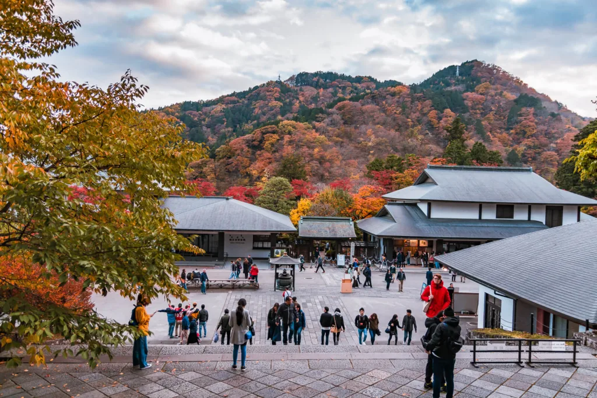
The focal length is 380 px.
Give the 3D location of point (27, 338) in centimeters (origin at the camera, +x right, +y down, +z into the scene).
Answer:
(-304, 156, 424)

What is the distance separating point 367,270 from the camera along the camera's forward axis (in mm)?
22234

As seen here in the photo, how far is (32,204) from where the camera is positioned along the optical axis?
4.16 meters

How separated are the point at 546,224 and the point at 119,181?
3660 centimetres

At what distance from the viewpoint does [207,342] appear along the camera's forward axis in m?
13.2

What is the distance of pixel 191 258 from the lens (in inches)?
1161

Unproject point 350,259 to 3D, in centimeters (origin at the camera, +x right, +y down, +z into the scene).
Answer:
(423, 492, 3072)

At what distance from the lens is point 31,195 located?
4.09m

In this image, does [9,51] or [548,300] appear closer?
[9,51]

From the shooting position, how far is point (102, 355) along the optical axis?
7906 millimetres

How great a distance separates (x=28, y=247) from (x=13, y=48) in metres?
4.58

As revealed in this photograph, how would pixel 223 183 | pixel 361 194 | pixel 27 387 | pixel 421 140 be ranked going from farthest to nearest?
pixel 421 140, pixel 223 183, pixel 361 194, pixel 27 387

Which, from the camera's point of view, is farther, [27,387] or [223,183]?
[223,183]

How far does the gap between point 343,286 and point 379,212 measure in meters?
15.5

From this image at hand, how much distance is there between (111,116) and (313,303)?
14033 mm

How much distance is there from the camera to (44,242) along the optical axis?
4.59 metres

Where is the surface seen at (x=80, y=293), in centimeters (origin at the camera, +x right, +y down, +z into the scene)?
(-722, 315, 1255)

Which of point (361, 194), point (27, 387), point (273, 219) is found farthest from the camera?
point (361, 194)

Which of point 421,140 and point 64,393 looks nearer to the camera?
point 64,393

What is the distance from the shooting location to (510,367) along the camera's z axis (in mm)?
7633

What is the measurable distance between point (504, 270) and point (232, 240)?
21324 millimetres

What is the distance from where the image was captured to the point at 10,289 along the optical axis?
212 inches

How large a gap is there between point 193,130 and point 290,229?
5380 cm
